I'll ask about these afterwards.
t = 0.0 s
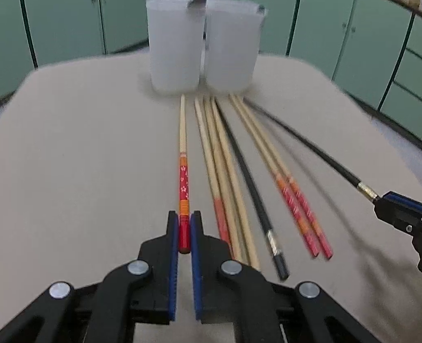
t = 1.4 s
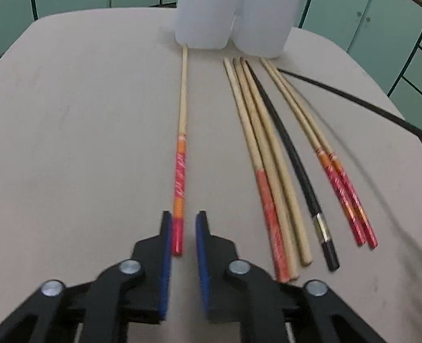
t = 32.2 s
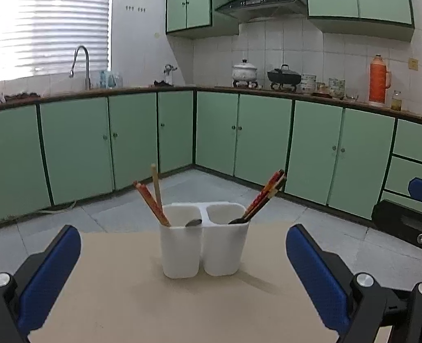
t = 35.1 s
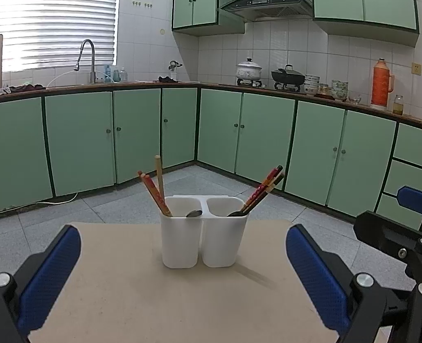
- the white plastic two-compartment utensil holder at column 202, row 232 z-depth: 42.9 cm
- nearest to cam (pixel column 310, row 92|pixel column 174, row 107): pixel column 310, row 92
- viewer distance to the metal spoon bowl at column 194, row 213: 39.5 cm
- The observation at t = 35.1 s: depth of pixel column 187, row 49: 262.7 cm
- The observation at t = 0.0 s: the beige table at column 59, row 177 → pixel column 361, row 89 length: 167.0 cm
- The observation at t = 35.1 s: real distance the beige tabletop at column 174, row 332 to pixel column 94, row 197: 153.7 cm
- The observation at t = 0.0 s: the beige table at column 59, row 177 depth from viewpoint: 20.7 cm
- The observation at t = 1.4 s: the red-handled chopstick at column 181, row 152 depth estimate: 17.0 cm
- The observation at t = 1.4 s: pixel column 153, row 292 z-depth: 6.9 cm
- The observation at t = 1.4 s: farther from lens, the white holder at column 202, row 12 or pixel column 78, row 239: the white holder at column 202, row 12
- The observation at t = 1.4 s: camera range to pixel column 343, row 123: 23.6 cm
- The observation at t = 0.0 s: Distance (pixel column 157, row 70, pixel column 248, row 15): 13.5 cm
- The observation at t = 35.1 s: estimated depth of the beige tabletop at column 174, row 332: 30.8 cm
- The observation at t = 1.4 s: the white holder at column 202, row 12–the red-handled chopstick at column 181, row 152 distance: 17.0 cm
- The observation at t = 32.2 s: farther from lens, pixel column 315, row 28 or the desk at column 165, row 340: pixel column 315, row 28
